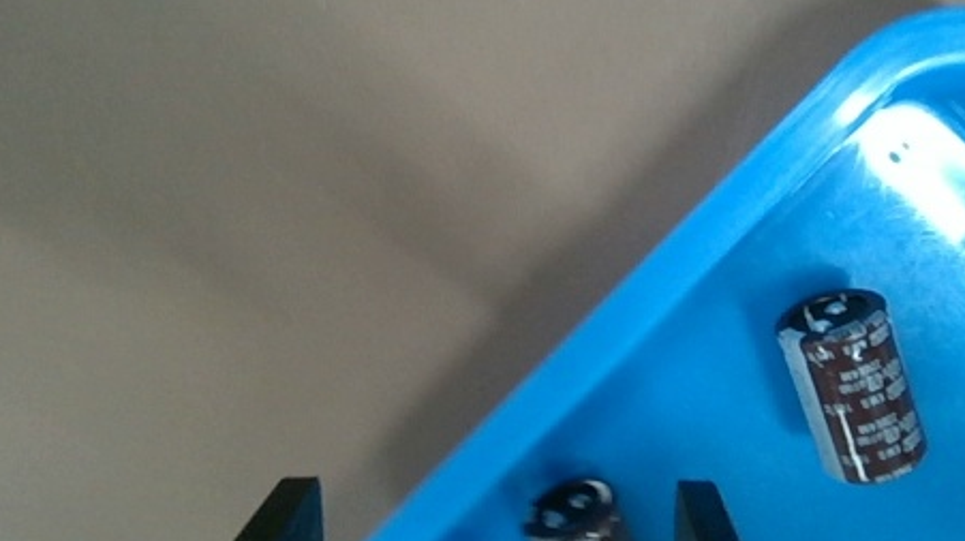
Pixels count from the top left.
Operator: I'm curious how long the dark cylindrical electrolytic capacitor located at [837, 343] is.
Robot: 5.2 centimeters end to end.
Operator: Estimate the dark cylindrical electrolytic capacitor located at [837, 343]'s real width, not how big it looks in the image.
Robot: 2.7 centimeters wide.
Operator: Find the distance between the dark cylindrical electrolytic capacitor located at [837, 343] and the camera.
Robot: Its depth is about 21.4 centimeters.
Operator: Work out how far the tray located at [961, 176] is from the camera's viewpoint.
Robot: Estimated at 22.8 centimeters.
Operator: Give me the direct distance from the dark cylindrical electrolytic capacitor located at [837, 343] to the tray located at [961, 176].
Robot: approx 6.1 centimeters
